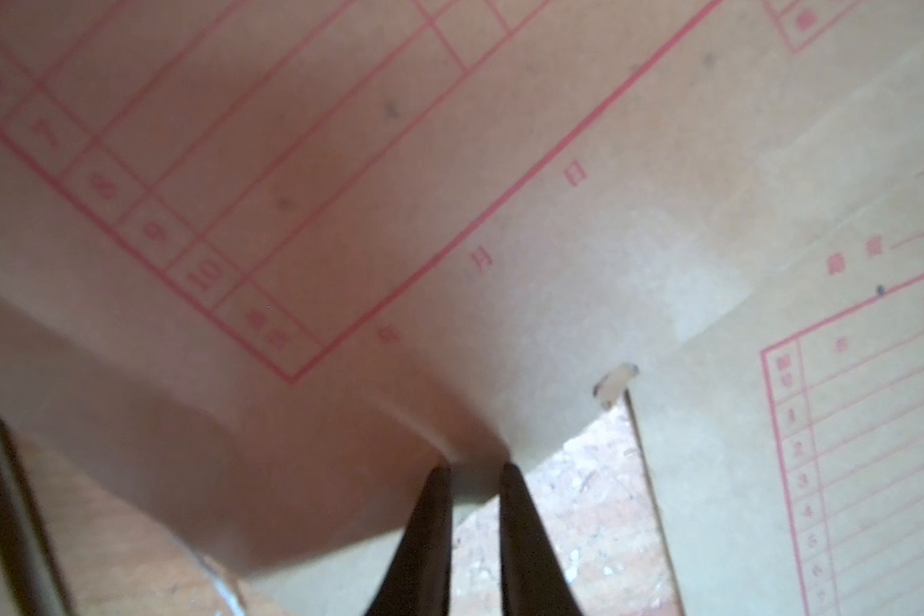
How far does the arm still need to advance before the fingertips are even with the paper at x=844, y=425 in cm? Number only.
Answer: 1.4
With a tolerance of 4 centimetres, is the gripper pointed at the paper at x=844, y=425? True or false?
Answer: false
